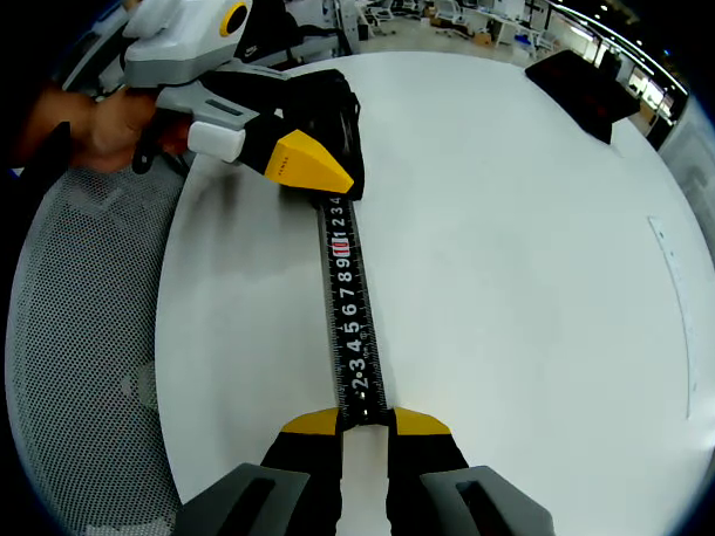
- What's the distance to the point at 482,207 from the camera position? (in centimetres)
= 16.5
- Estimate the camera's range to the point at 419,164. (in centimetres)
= 18.8
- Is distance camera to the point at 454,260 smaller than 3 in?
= No.
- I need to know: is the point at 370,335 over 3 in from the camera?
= Yes.
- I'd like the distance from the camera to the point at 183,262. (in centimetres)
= 17.9
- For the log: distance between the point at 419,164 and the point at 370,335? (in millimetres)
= 145
